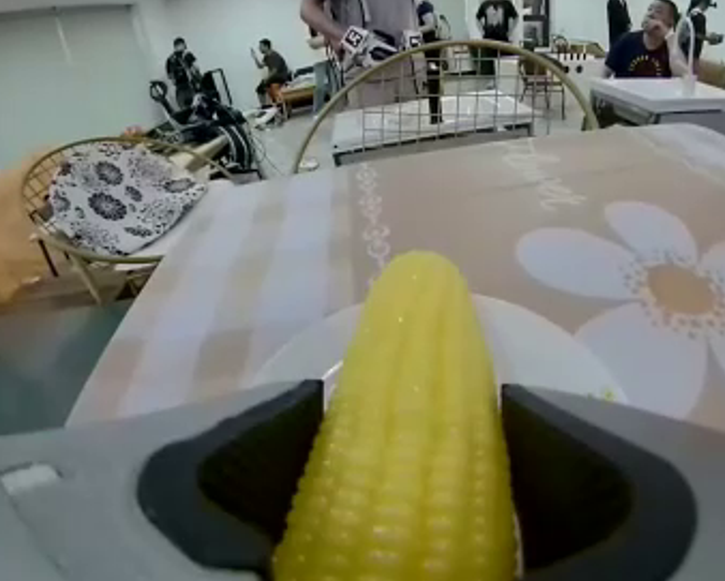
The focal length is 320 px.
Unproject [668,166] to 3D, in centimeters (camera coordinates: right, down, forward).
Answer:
(28.3, -10.4, 20.5)

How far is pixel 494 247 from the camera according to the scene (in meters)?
0.189

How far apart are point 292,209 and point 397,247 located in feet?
0.387

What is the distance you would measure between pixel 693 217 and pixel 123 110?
600.1 centimetres

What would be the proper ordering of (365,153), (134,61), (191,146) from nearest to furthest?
(365,153) → (191,146) → (134,61)

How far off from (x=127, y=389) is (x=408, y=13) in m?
1.441

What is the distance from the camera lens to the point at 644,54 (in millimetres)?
1151

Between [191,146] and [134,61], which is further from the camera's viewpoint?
[134,61]

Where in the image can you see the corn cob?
(402,524)

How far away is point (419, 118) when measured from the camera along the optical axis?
0.998 metres

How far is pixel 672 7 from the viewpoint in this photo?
2.722 feet

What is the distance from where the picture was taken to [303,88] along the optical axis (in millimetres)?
4463

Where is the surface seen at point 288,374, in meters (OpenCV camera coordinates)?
(-0.033, 0.038, 0.145)

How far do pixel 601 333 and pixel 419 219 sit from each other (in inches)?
5.58

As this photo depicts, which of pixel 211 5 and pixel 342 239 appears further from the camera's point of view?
pixel 211 5

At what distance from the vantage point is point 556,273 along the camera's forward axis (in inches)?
6.35

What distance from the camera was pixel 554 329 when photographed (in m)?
0.124

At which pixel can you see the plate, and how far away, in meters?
(563, 344), 0.119 meters

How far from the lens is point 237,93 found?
4.860 m
